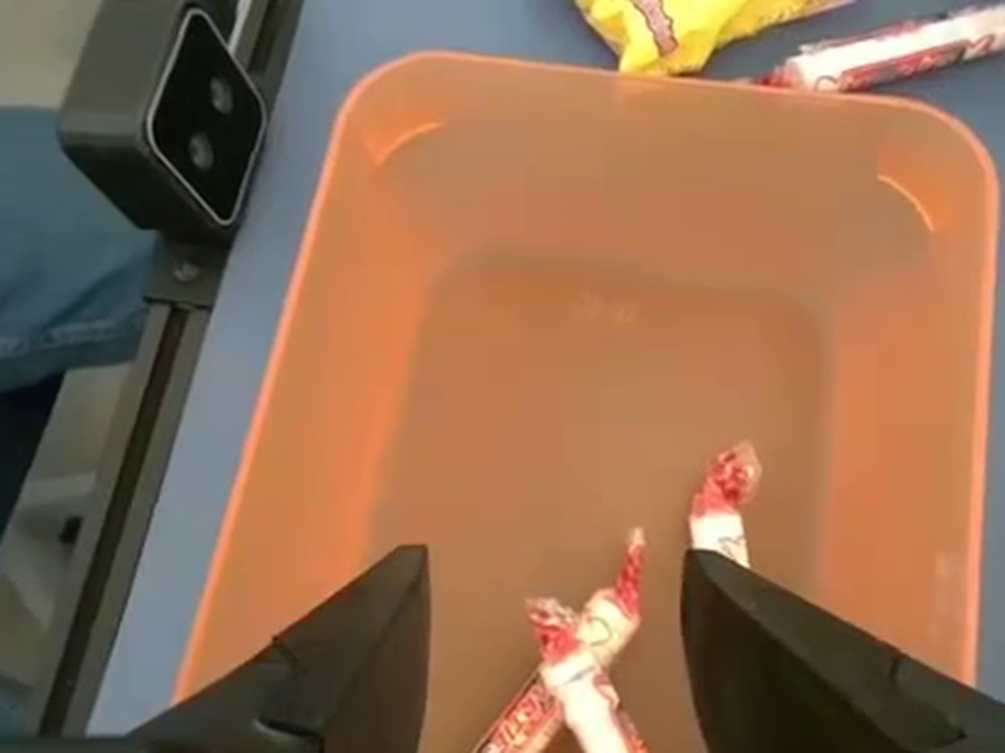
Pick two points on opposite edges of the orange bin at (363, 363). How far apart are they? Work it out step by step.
Actual span ≈ 12.3 cm
Edge pixels: (256, 412), (980, 509)
Apparent span = sqrt((980 - 256)^2 + (509 - 412)^2) = 730 px
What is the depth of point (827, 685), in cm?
6.9
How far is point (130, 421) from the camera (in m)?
0.219
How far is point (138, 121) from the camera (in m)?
0.185
